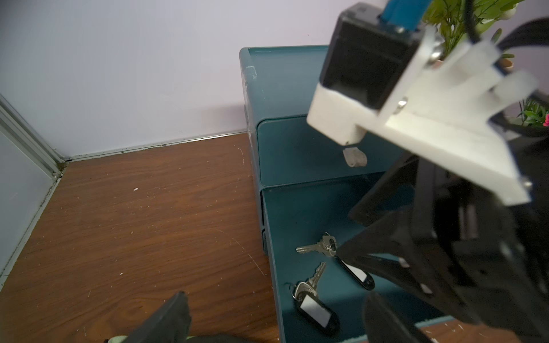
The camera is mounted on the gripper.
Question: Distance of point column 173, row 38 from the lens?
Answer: 15.8 inches

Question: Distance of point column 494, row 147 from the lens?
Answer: 2.9 inches

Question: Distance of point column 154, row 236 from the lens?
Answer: 13.4 inches

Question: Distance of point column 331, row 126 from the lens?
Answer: 3.6 inches

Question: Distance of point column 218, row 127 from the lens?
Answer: 21.8 inches

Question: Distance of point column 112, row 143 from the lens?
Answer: 19.7 inches

